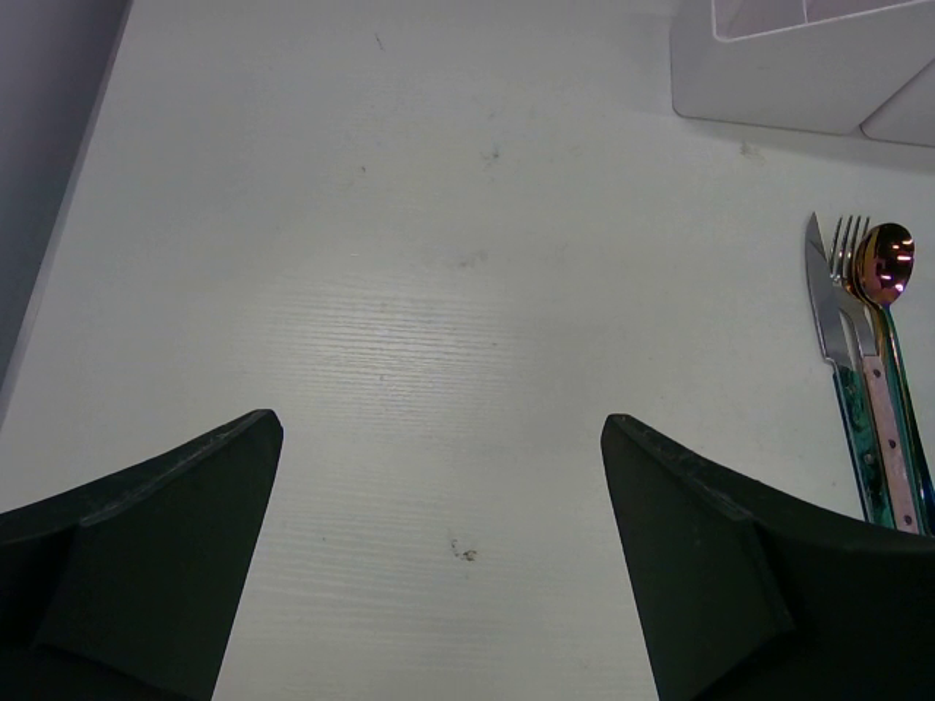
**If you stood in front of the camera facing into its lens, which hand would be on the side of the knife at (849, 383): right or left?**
Left

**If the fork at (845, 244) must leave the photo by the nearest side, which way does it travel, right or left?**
Right

